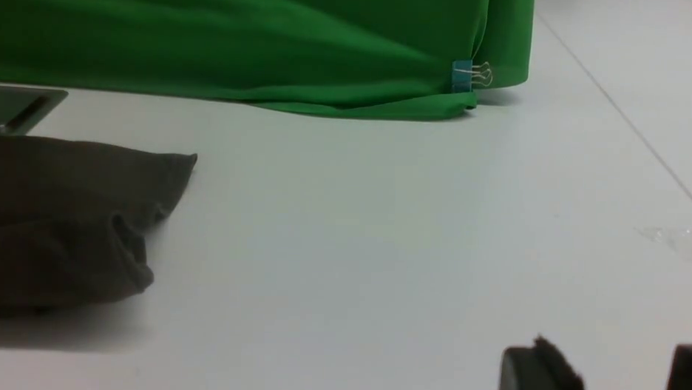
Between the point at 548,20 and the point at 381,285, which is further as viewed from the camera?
the point at 548,20

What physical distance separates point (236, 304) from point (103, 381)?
89mm

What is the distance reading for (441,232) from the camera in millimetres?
489

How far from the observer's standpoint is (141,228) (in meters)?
0.466

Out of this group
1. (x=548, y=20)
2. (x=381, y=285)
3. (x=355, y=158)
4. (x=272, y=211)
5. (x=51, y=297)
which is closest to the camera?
(x=51, y=297)

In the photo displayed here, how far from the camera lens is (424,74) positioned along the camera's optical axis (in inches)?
26.68

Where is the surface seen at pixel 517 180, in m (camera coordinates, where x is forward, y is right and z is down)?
(0.567, 0.145, -0.013)

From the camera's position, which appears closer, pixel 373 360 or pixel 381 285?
pixel 373 360

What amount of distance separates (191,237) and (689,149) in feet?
1.541

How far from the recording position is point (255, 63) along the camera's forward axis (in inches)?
26.23

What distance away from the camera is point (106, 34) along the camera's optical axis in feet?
2.174

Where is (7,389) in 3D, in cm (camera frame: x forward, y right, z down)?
(34.1, -17.0, 9.8)

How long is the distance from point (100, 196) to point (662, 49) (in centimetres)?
78.2

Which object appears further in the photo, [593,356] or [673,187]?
[673,187]

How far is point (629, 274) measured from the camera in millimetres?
452

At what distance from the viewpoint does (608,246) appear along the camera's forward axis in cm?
48.2

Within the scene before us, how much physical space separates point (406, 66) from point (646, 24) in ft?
1.854

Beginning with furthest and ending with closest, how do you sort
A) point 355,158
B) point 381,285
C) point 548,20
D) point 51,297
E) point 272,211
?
point 548,20 > point 355,158 > point 272,211 > point 381,285 > point 51,297

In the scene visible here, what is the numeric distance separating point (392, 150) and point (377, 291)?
0.685 feet

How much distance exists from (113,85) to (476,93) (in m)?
0.383

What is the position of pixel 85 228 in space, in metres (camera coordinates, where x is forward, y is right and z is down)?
(0.357, -0.137, 0.018)

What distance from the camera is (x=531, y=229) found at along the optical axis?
499mm

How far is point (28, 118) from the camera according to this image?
62.1 cm
